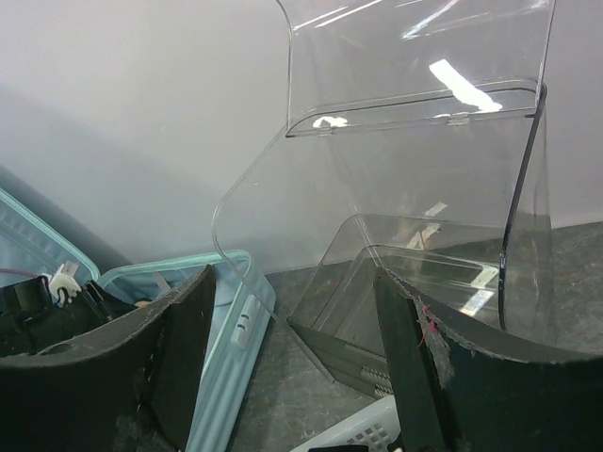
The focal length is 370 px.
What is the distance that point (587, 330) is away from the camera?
0.430 m

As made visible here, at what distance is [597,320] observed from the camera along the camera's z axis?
0.433 metres

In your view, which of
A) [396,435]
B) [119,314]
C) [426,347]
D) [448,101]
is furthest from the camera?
[119,314]

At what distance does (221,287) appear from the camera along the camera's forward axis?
0.695 m

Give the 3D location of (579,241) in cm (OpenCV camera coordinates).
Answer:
(39.4, 2.0, 51.3)

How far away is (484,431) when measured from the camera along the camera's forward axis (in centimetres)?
6.6

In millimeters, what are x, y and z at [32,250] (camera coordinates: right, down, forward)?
(-545, 49, 742)

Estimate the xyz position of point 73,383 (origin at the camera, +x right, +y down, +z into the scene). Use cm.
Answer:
(-3.5, 2.4, 5.6)

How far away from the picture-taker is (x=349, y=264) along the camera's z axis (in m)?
0.504

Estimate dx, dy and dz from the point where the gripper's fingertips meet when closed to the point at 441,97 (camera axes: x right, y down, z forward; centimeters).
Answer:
(12.2, -13.1, 16.3)

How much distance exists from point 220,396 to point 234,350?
63 millimetres

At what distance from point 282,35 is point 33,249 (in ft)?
2.171

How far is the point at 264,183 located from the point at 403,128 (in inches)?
6.33

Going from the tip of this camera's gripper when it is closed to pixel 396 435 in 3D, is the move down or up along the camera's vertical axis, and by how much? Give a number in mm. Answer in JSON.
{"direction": "down", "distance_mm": 189}

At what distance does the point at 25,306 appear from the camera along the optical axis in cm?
57.9

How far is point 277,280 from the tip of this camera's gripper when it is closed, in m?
0.587

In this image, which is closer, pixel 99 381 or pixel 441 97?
pixel 99 381

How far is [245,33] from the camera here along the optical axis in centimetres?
46.1

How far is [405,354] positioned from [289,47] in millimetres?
414

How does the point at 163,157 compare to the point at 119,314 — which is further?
the point at 119,314

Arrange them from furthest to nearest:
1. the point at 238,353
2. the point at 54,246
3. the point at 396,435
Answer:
1. the point at 54,246
2. the point at 238,353
3. the point at 396,435

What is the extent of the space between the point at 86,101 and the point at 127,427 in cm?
63.8

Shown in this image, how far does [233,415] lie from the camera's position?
52.3 centimetres

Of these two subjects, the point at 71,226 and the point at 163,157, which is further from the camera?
the point at 71,226

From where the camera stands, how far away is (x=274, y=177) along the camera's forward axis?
1.366 feet

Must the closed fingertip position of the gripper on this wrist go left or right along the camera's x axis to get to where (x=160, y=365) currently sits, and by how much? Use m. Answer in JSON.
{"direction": "left", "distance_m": 0.032}

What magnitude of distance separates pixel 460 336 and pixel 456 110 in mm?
256
